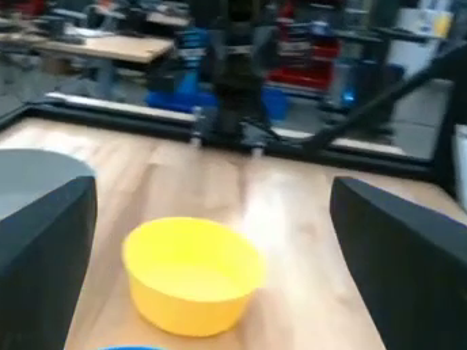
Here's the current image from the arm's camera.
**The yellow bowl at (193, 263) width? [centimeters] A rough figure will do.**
11cm

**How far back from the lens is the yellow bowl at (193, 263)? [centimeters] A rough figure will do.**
42cm

